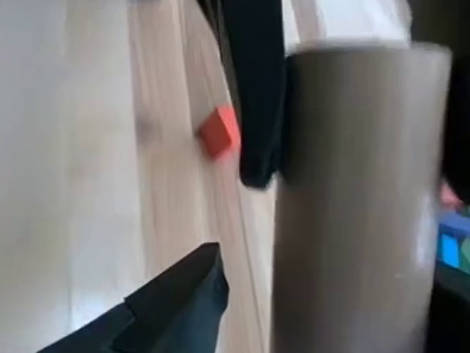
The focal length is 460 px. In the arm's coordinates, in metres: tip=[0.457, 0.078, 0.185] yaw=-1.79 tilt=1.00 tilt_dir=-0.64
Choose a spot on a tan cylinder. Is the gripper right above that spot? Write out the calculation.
Tan cylinder: at (354, 252)
Spot straight below the gripper: (313, 261)
Gap right in the picture ≈ -0.016 m, ignoring height (the point only appears right of the landing spot because of the viewpoint)
Gap up in the picture ≈ -0.011 m
Picture right, in the arm's axes = (cos(yaw), sin(yaw)) = (cos(-1.79), sin(-1.79)) = (-0.217, -0.976)
Picture up, in the arm's axes = (-sin(yaw), cos(yaw)) = (0.976, -0.217)
Move = gap right × picture right + gap up × picture up = -0.016 × (-0.217, -0.976) + (-0.011) × (0.976, -0.217) = (-0.007, 0.018) m
Target = tip + move = (0.457, 0.078) + (-0.007, 0.018) = (0.450, 0.096) m
Length of the move = √((-0.007)² + 0.018²) = 0.019 m
Lined up (within 0.02 m)? 0.019 < 0.02, so yes
